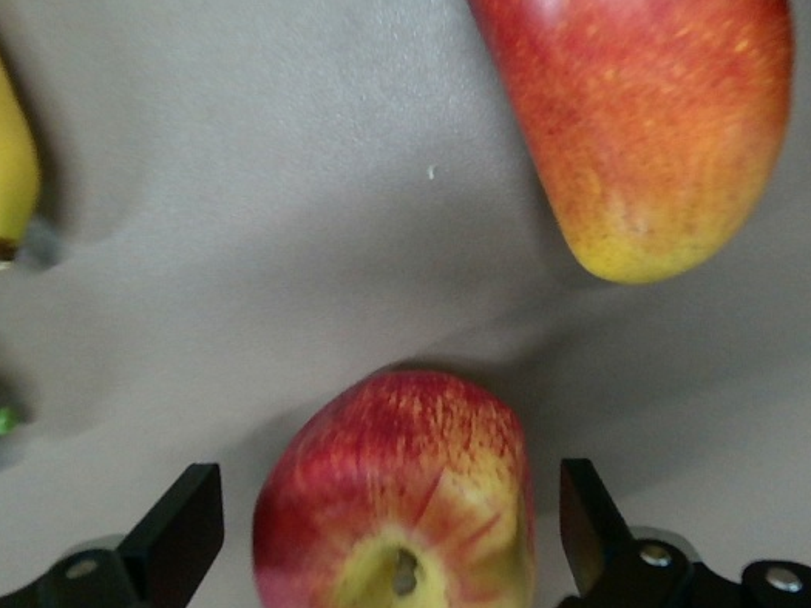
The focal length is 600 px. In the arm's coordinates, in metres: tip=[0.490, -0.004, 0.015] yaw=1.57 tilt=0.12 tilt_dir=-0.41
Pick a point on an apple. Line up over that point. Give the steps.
Apple: at (393, 499)
Spot straight below the gripper: (393, 476)
Gap right in the image ≈ 0.004 m
Gap up in the image ≈ 0.017 m (as if seen from straight overhead; perspective puts the point's pixel below the landing spot)
Image right, in the arm's axes = (cos(yaw), sin(yaw)) = (cos(1.57), sin(1.57)) = (0.001, 1.000)
Image up, in the arm's axes = (-sin(yaw), cos(yaw)) = (-1.000, 0.001)
Move = gap right × image right + gap up × image up = 0.004 × (0.001, 1.000) + 0.017 × (-1.000, 0.001) = (-0.017, 0.004) m
Target = tip + move = (0.490, -0.004) + (-0.017, 0.004) = (0.473, 0.000) m
Length of the move = √((-0.017)² + 0.004²) = 0.017 m
Already lined up (within 0.02 m)? 0.017 < 0.02, so yes
